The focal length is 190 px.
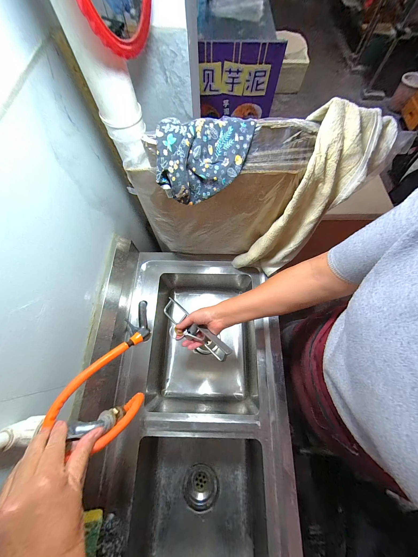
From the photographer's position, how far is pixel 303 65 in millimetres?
1767

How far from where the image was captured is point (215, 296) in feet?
2.616

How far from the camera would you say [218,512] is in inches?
22.37

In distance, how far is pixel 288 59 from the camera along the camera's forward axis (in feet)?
5.230

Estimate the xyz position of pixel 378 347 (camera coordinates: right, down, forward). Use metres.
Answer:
(0.183, 0.075, 0.206)

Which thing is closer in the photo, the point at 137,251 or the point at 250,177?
the point at 250,177

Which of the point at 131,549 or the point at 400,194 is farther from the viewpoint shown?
the point at 400,194

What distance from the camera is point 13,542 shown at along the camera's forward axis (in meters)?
0.158

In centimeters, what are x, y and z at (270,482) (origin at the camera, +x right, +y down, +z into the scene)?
(14.4, 47.7, 44.6)

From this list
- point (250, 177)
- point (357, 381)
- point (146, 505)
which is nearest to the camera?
point (357, 381)

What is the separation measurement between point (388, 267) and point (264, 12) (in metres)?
1.651

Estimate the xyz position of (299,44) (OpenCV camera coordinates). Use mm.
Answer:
(778, -2015, 1643)

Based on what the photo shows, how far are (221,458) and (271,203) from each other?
76.3 centimetres

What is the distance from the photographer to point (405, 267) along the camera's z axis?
0.200 m

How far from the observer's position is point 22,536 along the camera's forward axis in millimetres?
161

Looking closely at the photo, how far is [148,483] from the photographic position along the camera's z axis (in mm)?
592

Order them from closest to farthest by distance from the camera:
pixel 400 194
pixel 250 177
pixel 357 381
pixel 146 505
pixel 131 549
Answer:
pixel 357 381 < pixel 250 177 < pixel 131 549 < pixel 146 505 < pixel 400 194

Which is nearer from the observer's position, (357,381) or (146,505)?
(357,381)

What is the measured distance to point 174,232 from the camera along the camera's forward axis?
1.680 feet

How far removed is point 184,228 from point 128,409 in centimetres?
40.1

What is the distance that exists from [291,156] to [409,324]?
12.04 inches

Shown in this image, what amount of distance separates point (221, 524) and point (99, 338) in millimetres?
650

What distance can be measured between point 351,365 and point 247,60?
1.288 meters
